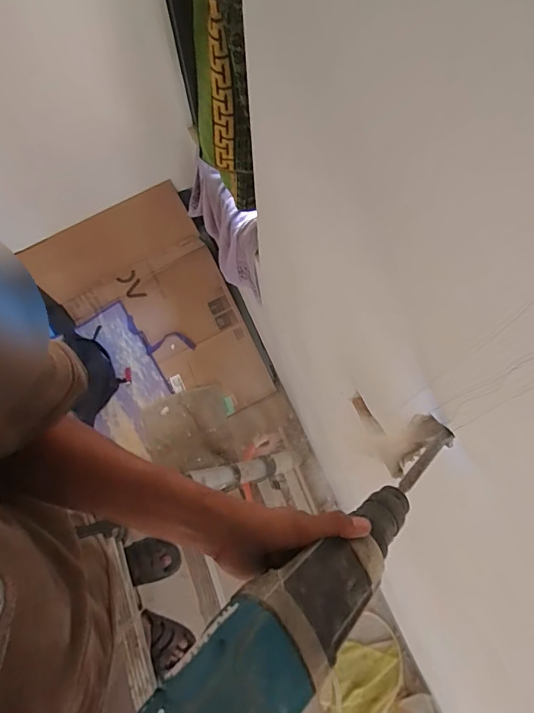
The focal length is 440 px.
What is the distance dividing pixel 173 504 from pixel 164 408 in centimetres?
176.6

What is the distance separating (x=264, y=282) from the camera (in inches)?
58.82

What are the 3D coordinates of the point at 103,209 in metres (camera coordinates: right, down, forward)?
(-0.750, -0.693, 1.952)

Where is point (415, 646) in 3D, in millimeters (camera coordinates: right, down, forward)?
(534, 1007, 1763)

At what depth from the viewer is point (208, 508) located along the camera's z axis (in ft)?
1.422

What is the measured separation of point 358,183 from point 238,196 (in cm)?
41.8

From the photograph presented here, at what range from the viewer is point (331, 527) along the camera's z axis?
423 millimetres

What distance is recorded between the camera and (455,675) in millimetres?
1609

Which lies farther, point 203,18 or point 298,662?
point 203,18

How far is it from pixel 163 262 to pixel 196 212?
1.551 ft

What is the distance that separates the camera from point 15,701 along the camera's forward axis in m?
0.326

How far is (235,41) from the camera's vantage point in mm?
783

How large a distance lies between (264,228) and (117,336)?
1199 mm

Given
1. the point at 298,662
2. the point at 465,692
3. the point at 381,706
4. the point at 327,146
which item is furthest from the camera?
the point at 381,706

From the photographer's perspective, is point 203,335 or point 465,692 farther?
point 203,335

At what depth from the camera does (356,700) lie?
6.013 ft

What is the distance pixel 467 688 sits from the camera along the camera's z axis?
1.566 meters

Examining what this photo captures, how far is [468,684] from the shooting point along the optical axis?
1.567m

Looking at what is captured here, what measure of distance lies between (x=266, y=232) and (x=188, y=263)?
94.8 cm

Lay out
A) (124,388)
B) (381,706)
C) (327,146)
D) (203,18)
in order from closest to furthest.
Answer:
1. (203,18)
2. (327,146)
3. (381,706)
4. (124,388)

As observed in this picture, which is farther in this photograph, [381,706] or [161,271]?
[161,271]

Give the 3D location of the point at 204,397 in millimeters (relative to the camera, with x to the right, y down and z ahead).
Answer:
(-298, 162, 2163)

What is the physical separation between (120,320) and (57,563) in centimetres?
191.3
